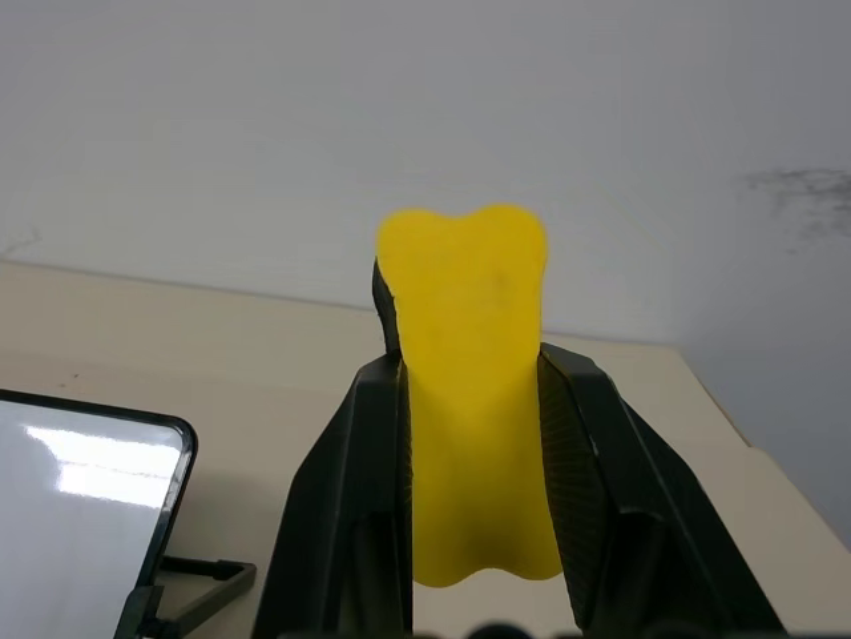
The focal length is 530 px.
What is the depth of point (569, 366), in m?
0.086
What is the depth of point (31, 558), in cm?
21.5
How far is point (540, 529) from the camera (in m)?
0.093
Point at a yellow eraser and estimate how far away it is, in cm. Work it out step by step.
Pixel: (474, 386)
Edge pixels: (460, 216), (478, 570)
Apparent size = sqrt((478 - 460)^2 + (570 - 216)^2) = 354 px
Real size: about 6.4 cm
Depth = focal length * real size / apparent size = 530 * 6.4 / 354 = 9.6 cm
